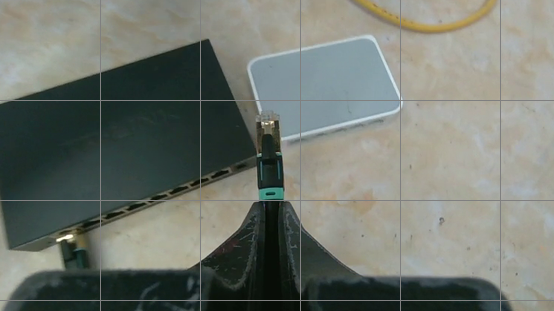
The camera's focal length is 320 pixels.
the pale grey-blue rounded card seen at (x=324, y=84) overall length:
10.4 cm.
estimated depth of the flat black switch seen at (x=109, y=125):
21.3 cm.
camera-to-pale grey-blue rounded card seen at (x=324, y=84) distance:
23.5 cm.
